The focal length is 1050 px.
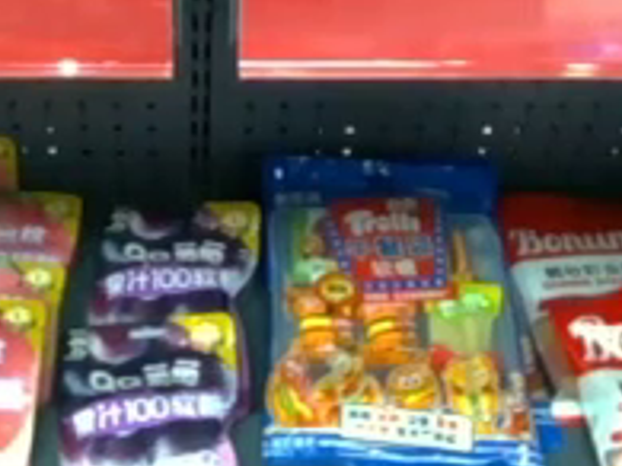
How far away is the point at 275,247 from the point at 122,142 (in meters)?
0.14

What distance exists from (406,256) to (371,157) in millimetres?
84

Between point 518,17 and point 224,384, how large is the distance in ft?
1.32

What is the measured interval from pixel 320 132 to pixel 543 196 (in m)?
0.17

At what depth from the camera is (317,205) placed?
70.8 centimetres

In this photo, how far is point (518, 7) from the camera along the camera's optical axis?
0.29m

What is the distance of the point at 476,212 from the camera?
28.54 inches

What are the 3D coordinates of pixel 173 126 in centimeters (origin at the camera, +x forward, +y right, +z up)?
(72.0, -9.6, 7.5)

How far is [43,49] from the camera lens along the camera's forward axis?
0.921 ft

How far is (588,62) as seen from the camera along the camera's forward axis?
29.9 centimetres

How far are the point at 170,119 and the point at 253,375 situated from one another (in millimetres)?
188

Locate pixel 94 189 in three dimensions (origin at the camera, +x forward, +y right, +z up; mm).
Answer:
(753, -160, 31)

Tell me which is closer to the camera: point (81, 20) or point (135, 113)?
point (81, 20)

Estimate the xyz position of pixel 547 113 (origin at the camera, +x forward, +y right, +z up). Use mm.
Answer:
(750, 165, 85)

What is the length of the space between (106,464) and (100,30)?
0.38 meters

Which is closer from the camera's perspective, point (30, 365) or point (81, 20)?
point (81, 20)

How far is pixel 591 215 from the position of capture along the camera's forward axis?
0.77 m

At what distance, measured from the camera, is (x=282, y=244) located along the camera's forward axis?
0.69m

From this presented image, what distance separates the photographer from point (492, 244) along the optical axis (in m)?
0.71

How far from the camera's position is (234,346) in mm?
658
